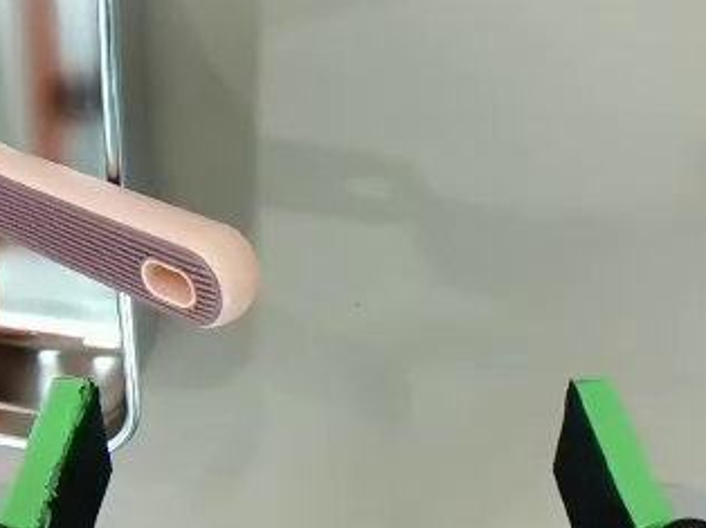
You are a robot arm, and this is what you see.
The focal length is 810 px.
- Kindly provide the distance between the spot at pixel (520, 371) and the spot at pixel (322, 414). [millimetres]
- 78 mm.
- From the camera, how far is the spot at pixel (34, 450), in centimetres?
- 11.6 cm.
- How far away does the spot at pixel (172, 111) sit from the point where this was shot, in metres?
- 0.258 m.
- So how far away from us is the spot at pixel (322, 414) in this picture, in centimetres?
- 31.6 cm.
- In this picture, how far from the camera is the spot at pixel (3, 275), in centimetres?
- 29.3 cm.
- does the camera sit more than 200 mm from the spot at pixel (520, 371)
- Yes.
